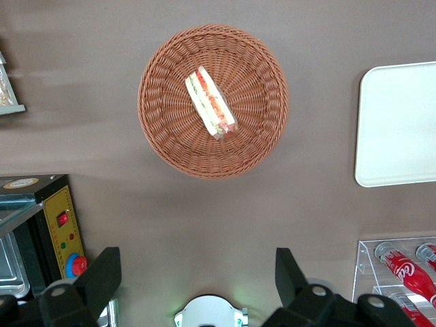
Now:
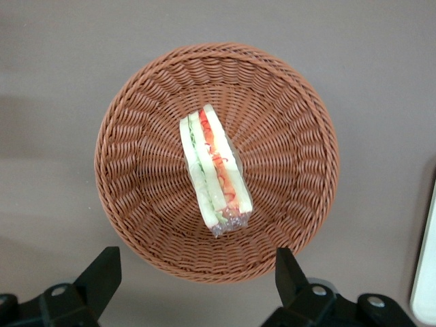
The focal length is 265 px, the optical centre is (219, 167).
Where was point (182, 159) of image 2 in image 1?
[190, 104]
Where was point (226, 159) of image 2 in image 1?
[216, 97]
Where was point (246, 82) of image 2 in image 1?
[222, 47]
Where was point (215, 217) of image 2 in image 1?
[215, 129]
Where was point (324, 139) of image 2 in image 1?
[276, 76]
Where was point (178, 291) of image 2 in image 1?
[203, 193]
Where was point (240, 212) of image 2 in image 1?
[228, 124]
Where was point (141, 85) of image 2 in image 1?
[158, 61]
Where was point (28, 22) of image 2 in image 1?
[76, 32]
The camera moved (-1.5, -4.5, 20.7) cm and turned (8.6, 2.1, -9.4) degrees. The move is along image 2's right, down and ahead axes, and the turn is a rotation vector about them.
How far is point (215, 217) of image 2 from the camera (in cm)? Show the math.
Match in image 1: (215, 129)
Lens distortion: small
Corrected for the turn = (215, 129) rotated by (-8.6, -2.1, 9.4) degrees = (208, 168)
Parallax in y = 168 − 217 = -49 px
Pixels from centre = 168 − 167 = 1 px
Depth = (focal length × move down − pixels from centre × move ahead) ÷ parallax = (265 × (-4.5) − 1 × 20.7) ÷ (-49) = (-1192.5 − 20.7) ÷ (-49) = -1213.2 ÷ (-49) = 24.8 cm
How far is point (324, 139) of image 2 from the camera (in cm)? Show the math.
Match in image 1: (276, 76)
Lens distortion: small
Corrected for the turn = (276, 76) rotated by (-8.6, -2.1, 9.4) degrees = (274, 128)
Parallax in x = 274 − 324 = -50 px
Pixels from centre = 274 − 219 = 55 px
Depth = (focal length × move right − pixels from centre × move ahead) ÷ parallax = (265 × (-1.5) − 55 × 20.7) ÷ (-50) = (-397.5 − 1138.5) ÷ (-50) = -1536 ÷ (-50) = 30.7 cm
